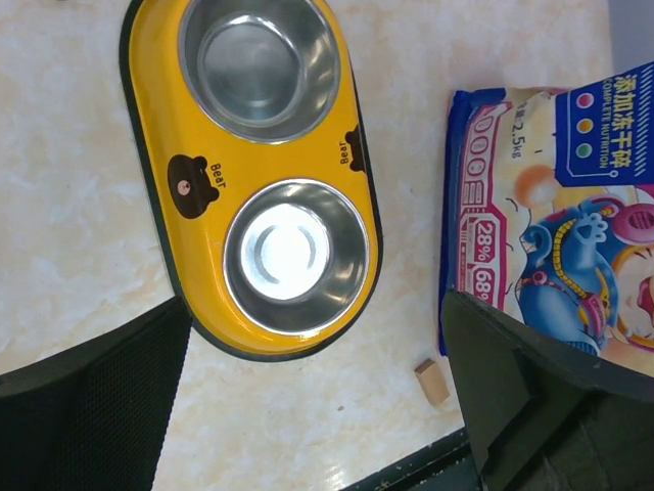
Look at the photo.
farther from camera (the surface at (617, 453) vs the surface at (618, 191)) - The surface at (618, 191).
est. distance the bag located at (596, 205) to the bowl located at (156, 123) - 35.1 centimeters.
3D dist the surface at (139, 298) to the surface at (22, 79) - 19.2 centimeters.
the bowl located at (156, 123) camera depth - 35.4 centimeters.
the bag located at (596, 205) distance from viewpoint - 33.8 centimeters.
camera depth of the surface at (22, 79) - 33.0 centimeters.
the surface at (139, 298) range from camera - 37.8 centimeters.
farthest of the surface at (241, 426) and the surface at (151, 126) - The surface at (241, 426).
